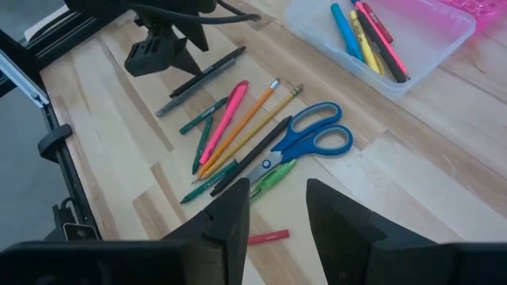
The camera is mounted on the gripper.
Relative to the hand, does the black pen seen at <194, 81> fall on the left or right?
=> left
With depth held fixed, what translation aligns the gripper with the blue pen seen at <345, 30> in cm? A rough figure will do. Leave out the unit. Positive means right and down.
=> (+12, -8)
Left/right offset of the scissors seen at <296, 146> with respect to the end effector in cm? A rough figure will do. Leave out the unit. Use signs: + is right.
=> +4
Distance the end effector must still advance to draw even with the black pen seen at <194, 81> in cm? A rough figure will do. Leave out the unit.
=> 32
Looking at the gripper, is the green pen seen at <219, 175> off to its left or its right?
=> left
What's the approach-axis offset to the scissors seen at <296, 146> from the fingertips in cm? A rough figure will do. Leave out the unit.
=> 20
How far in the gripper's pointing direction does the green pen seen at <219, 175> lie beyond the fingertips in cm? A rough figure will do. Leave out the unit.
=> 20
